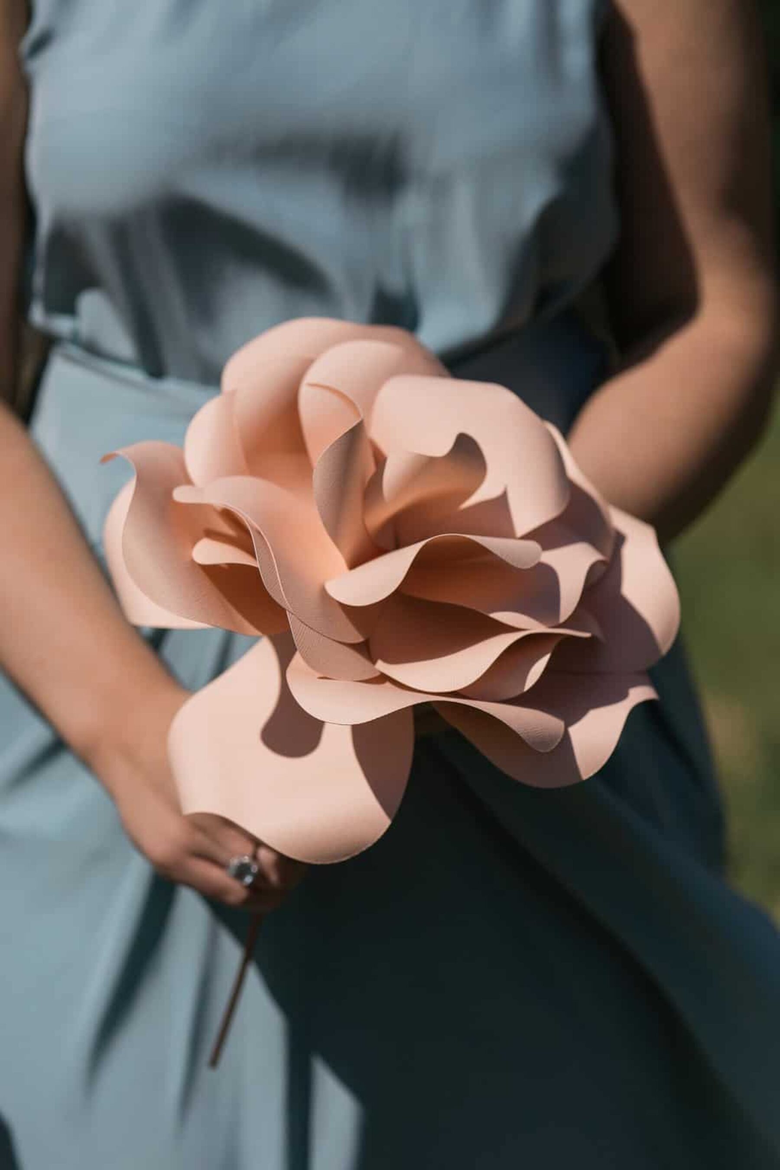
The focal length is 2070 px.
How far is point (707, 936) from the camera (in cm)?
120.1
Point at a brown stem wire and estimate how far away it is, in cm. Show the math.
Location: (236, 989)
Endpoints: (212, 1067), (260, 914)
Size in the image = √((260 − 212)² + (1067 − 914)²) = 160 px
Actual size ≈ 8.5 cm
Depth = focal length × actual size / size in the image = 2070 × 8.5 / 160 = 110.0 cm
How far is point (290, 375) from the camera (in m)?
1.05
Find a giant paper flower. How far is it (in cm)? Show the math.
Location: (381, 583)
Endpoints: (124, 489), (653, 690)
Size in the image = √((653 − 124)² + (690 − 489)²) = 566 px
Actual size ≈ 28.0 cm
Depth = focal length × actual size / size in the image = 2070 × 28.0 / 566 = 102.4 cm
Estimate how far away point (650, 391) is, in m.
1.24
